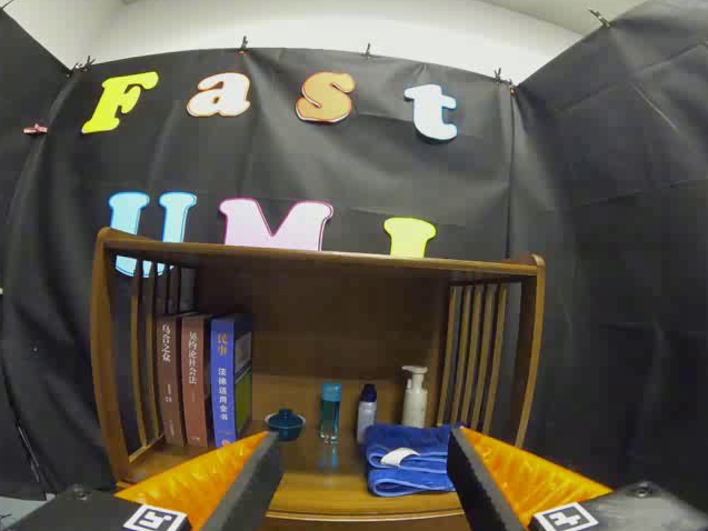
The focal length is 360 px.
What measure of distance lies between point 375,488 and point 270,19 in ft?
6.160

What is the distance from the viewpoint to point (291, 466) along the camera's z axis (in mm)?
503

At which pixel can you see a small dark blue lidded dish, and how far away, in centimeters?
(286, 422), 59.3 centimeters

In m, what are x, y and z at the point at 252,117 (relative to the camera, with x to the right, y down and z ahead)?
(-0.342, -0.574, 1.101)

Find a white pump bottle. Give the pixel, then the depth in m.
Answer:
(415, 398), 0.624 m

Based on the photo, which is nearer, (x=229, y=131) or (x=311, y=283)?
(x=311, y=283)

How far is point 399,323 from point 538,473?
65.0 cm

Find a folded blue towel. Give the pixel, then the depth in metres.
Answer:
[409, 460], 0.437 metres

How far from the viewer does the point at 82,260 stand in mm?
967

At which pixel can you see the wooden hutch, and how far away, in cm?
(315, 258), 39.7 cm

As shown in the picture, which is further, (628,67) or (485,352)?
(628,67)

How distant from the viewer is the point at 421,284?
0.745m

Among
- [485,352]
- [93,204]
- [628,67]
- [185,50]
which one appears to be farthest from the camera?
[185,50]

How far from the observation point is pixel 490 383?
48.1 centimetres

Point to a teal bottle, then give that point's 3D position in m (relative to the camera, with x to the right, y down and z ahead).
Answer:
[330,410], at (-0.044, 0.300, 0.612)

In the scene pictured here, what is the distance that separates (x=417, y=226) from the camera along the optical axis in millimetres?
1094

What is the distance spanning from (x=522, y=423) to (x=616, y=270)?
2.115ft

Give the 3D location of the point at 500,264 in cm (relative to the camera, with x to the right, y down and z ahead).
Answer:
(17.4, -0.2, 40.9)

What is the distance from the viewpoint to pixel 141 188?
1026 millimetres

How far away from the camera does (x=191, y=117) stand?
107.9 centimetres

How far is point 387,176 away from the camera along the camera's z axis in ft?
3.645

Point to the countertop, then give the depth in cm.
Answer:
[326,491], 42.6 cm

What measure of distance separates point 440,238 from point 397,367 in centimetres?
53.7
